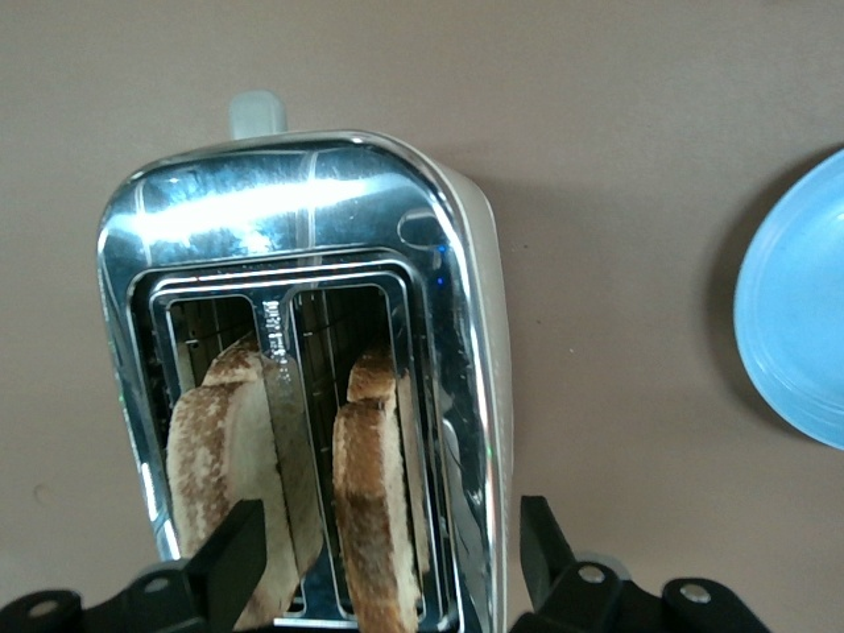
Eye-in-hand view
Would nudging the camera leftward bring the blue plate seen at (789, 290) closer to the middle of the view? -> no
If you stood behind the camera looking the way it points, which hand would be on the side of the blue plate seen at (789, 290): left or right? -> right
